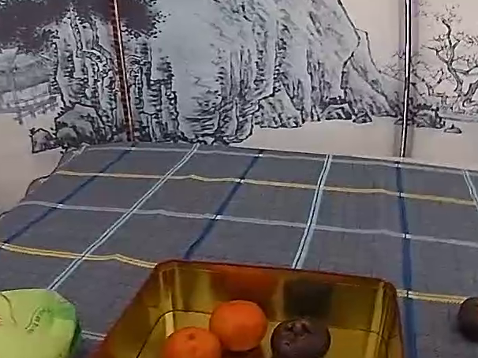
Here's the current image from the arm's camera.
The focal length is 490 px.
### Which side of the orange seen at 238,325 is the inner side, facing the green packet seen at 1,349, in the image, right or left?
left

### Sorting detections by x descending, would the green packet seen at 1,349 come before or after an object sitting exactly at the image centre?
after

